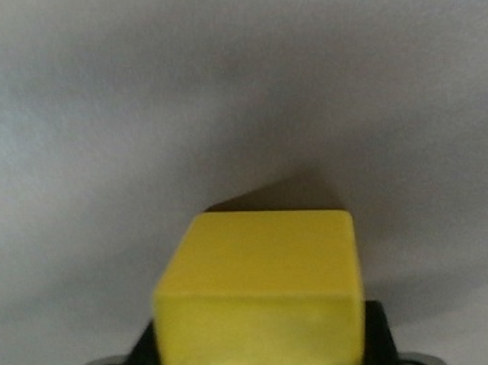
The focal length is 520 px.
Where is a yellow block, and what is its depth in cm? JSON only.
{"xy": [258, 299], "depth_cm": 11.7}
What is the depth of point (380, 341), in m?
0.130
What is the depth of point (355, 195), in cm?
16.2
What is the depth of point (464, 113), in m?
0.153
